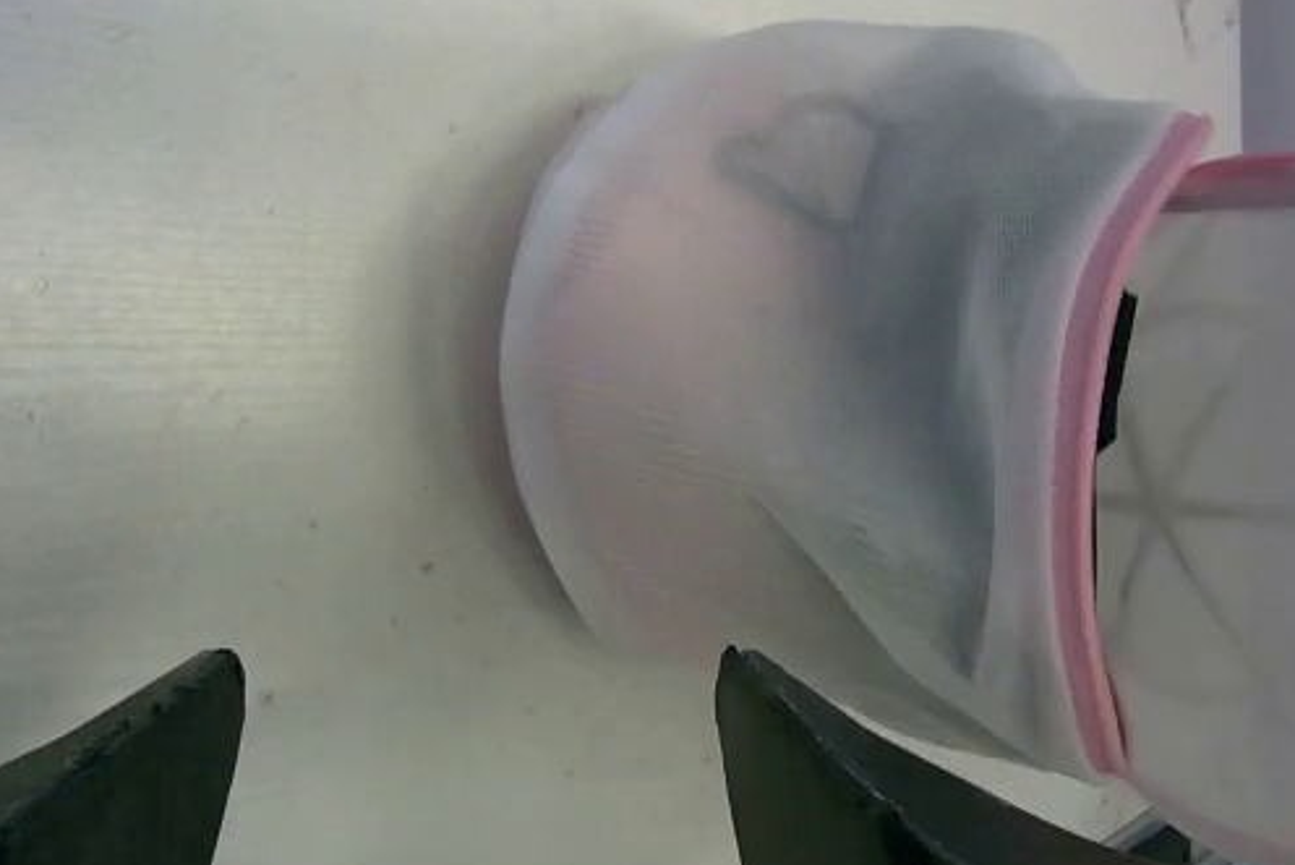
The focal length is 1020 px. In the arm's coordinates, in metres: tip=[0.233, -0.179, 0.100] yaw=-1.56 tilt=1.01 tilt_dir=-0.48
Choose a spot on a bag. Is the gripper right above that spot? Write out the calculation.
Bag: pixel (795, 382)
Spot straight below the gripper: (245, 604)
Offset right in the picture ≈ 0.066 m
Offset up in the picture ≈ 0.045 m
Picture right, in the arm's axes = (cos(yaw), sin(yaw)) = (cos(-1.56), sin(-1.56)) = (0.011, -1.000)
Picture up, in the arm's axes = (-sin(yaw), cos(yaw)) = (1.000, 0.011)
Move = offset right * picture right + offset up * picture up = 0.066 * (0.011, -1.000) + 0.045 * (1.000, 0.011) = (0.046, -0.066) m
Target = tip + move = (0.233, -0.179) + (0.046, -0.066) = (0.279, -0.245) m
Distance to move = sqrt(0.046^2 + (-0.066)^2) = 0.080 m
Lined up (within 0.02 m)? 0.080 >= 0.02, so no
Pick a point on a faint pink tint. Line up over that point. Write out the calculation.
Faint pink tint: pixel (612, 304)
Spot straight below the gripper: (245, 604)
Offset right in the picture ≈ 0.055 m
Offset up in the picture ≈ 0.063 m
Picture right, in the arm's axes = (cos(yaw), sin(yaw)) = (cos(-1.56), sin(-1.56)) = (0.011, -1.000)
Picture up, in the arm's axes = (-sin(yaw), cos(yaw)) = (1.000, 0.011)
Move = offset right * picture right + offset up * picture up = 0.055 * (0.011, -1.000) + 0.063 * (1.000, 0.011) = (0.064, -0.054) m
Target = tip + move = (0.233, -0.179) + (0.064, -0.054) = (0.297, -0.233) m
Distance to move = sqrt(0.064^2 + (-0.054)^2) = 0.084 m
Lined up already (within 0.02 m)? 0.084 >= 0.02, so no
